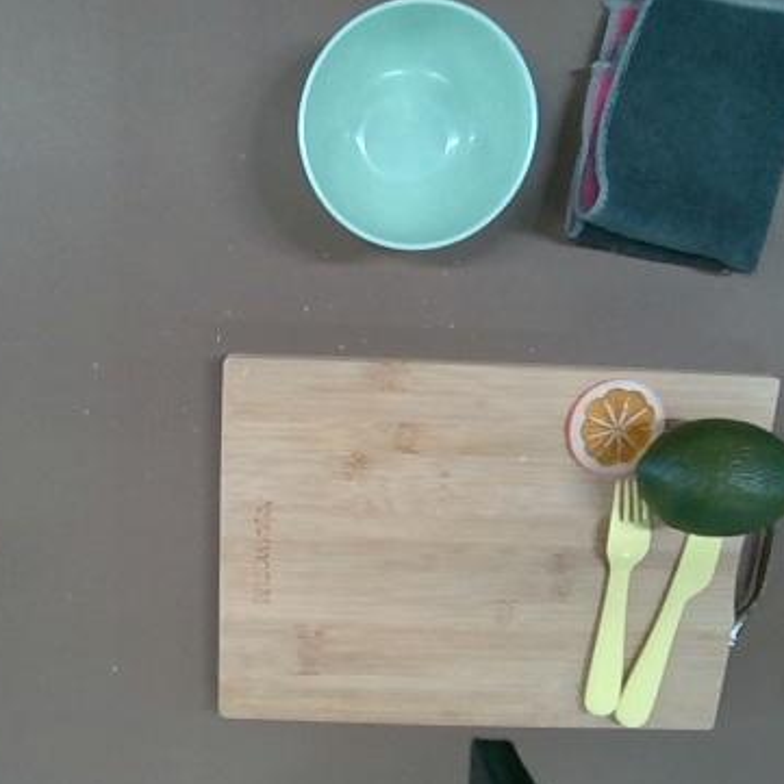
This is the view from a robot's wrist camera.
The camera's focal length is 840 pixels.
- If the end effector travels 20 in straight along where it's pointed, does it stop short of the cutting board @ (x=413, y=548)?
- No
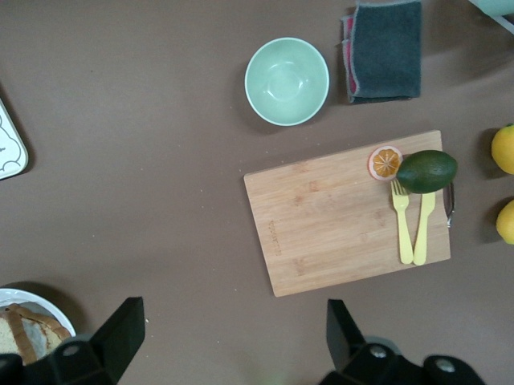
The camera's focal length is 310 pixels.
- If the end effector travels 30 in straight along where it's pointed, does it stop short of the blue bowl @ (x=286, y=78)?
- No
